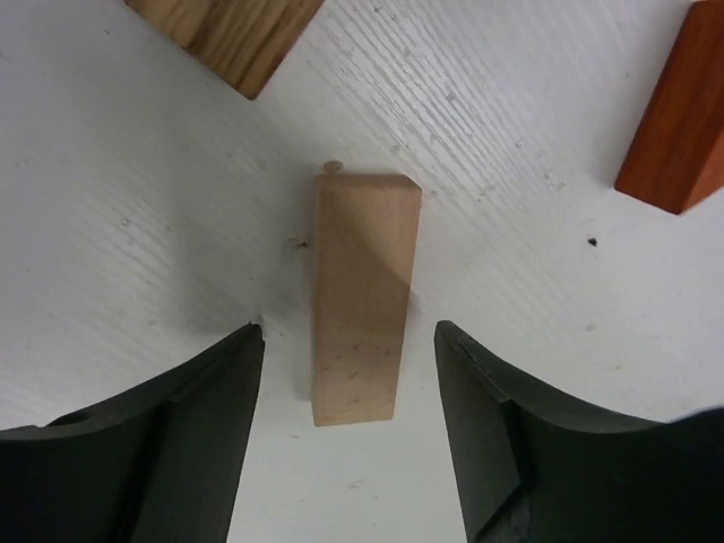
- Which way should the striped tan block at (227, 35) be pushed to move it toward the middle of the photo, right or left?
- Right.
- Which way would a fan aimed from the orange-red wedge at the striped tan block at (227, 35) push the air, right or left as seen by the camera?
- Left.
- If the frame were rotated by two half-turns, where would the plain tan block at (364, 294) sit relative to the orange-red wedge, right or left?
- Left.
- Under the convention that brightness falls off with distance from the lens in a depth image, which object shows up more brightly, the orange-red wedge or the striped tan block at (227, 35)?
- The striped tan block.
